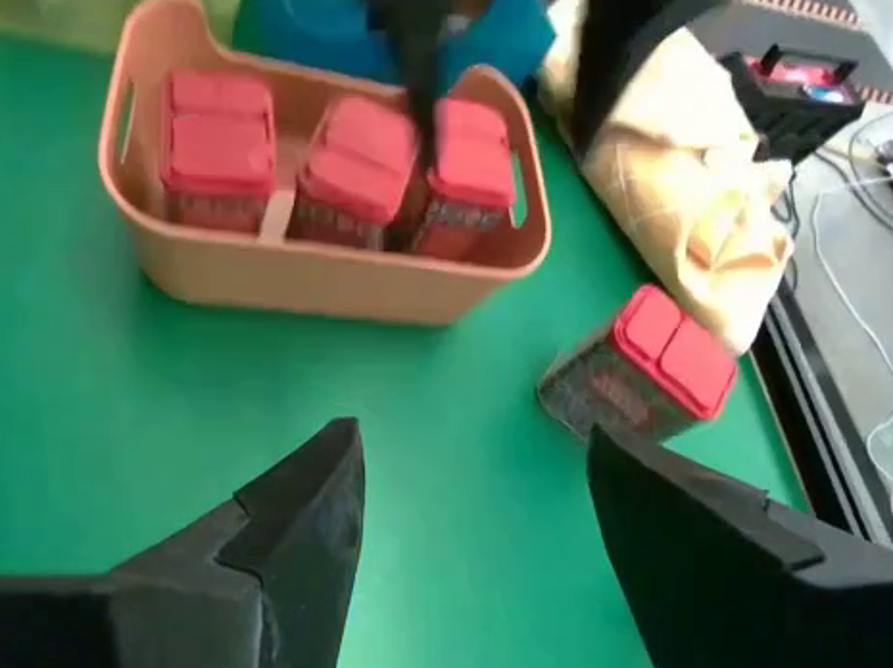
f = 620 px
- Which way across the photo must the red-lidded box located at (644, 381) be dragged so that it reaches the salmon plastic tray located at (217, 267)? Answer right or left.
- Left
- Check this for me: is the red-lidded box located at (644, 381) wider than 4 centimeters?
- Yep
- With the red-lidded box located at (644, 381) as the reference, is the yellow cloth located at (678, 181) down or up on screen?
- Up
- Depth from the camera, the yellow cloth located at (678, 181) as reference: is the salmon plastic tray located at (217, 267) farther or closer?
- Closer
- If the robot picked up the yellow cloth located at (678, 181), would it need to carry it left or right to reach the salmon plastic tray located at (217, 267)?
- Left
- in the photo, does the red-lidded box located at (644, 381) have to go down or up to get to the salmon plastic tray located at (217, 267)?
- Up
